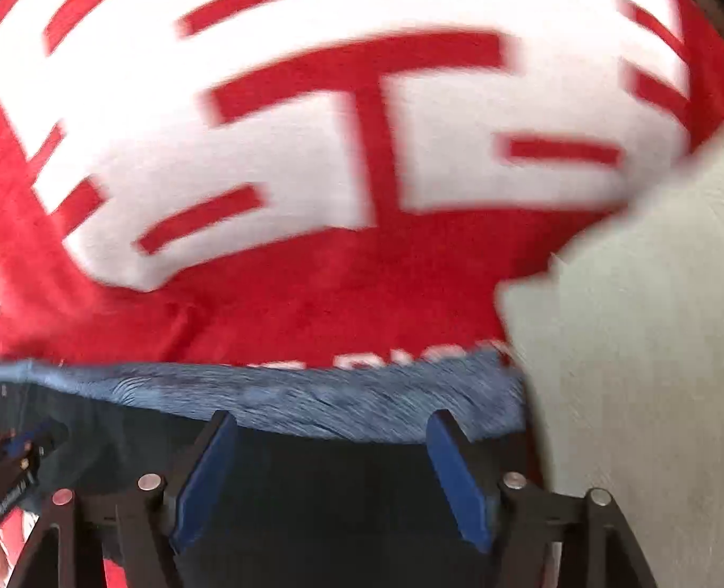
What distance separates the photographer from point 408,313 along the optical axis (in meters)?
0.212

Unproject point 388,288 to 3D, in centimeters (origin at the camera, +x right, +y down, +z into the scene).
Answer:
(1.7, -0.4, 21.6)

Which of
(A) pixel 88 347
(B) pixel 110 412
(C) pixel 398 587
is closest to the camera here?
(C) pixel 398 587

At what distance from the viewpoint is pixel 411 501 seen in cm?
15.8

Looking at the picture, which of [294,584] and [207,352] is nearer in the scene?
[294,584]

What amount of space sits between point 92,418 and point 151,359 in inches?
3.69

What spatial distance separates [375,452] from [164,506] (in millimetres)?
134

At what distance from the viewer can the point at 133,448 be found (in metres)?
0.192

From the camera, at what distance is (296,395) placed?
0.186 m

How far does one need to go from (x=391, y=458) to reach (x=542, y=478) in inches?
3.76

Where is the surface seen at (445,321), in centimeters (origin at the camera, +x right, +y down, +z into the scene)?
(5.4, 1.7, 20.7)

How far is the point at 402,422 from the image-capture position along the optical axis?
0.176 metres

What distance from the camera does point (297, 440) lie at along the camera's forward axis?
0.181m

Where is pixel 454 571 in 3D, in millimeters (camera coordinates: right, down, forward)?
(60, 160, 136)

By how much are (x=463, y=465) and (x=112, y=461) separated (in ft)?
0.914

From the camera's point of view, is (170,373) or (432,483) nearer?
(432,483)

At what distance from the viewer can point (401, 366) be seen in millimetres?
191

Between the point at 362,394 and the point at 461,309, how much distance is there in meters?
0.084

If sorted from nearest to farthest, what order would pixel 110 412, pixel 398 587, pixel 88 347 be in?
1. pixel 398 587
2. pixel 110 412
3. pixel 88 347

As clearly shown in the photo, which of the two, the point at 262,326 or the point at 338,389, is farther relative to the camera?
the point at 262,326

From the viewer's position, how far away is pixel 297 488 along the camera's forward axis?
169mm

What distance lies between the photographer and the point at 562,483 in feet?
0.484

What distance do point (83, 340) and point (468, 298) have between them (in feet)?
1.204
